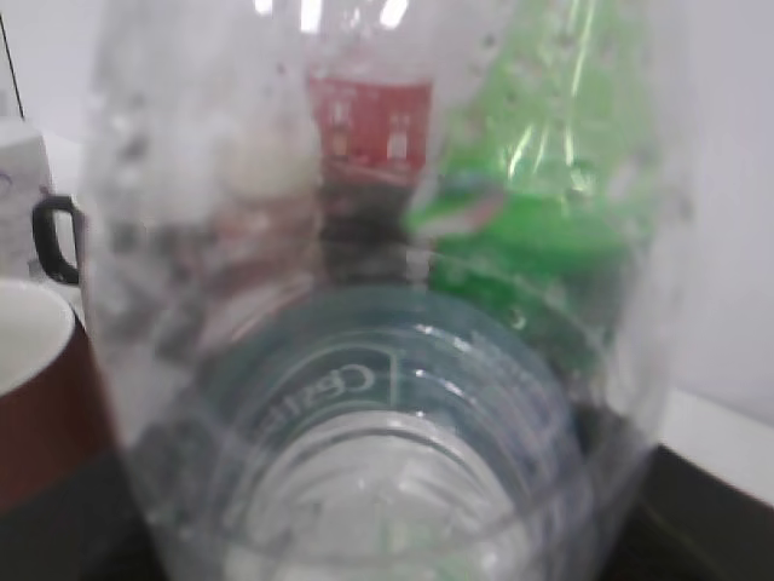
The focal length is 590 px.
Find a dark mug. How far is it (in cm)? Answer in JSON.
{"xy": [57, 266], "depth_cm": 34.8}
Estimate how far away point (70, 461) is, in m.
0.20
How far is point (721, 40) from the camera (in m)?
0.26
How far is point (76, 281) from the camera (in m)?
0.36
